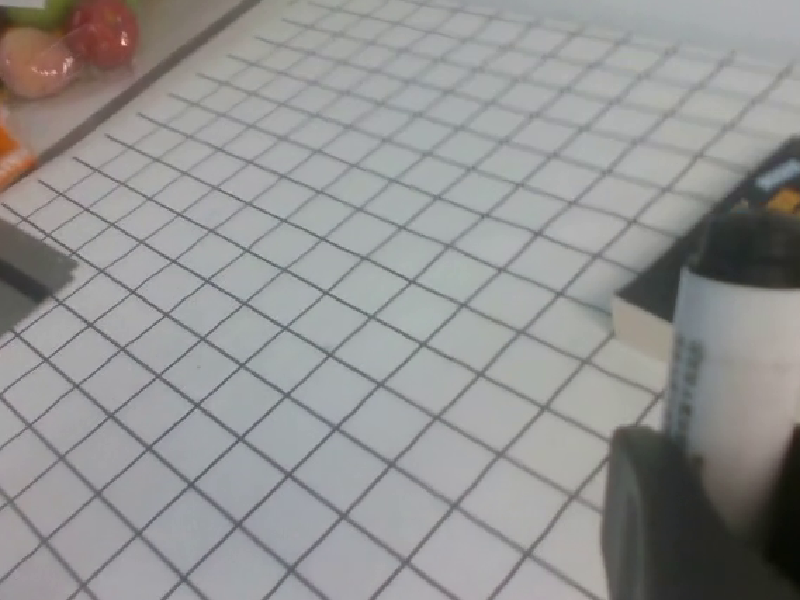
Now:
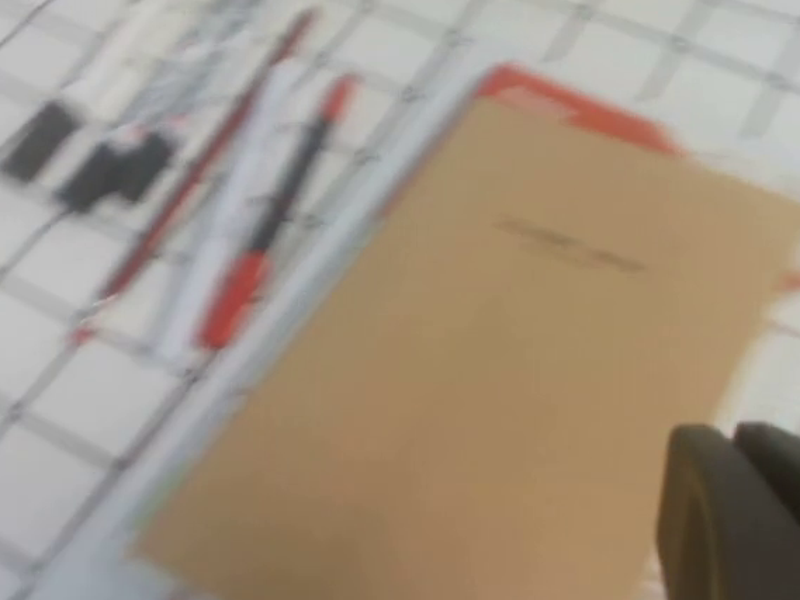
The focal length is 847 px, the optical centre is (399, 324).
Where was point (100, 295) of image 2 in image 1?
out of view
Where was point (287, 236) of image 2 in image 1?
out of view
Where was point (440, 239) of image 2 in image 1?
out of view
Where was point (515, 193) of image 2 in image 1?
out of view
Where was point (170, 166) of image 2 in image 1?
out of view
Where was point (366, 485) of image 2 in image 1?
out of view
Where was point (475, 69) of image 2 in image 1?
out of view
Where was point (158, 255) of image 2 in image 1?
out of view
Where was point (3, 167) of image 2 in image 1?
out of view
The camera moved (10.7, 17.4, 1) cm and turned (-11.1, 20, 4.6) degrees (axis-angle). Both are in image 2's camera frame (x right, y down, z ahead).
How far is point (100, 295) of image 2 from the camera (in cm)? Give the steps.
Match in image 1: out of view, so can't triangulate
Depth by eye ~ 33.5 cm
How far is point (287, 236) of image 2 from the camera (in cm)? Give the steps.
Match in image 1: out of view, so can't triangulate
Depth by eye ~ 34.9 cm
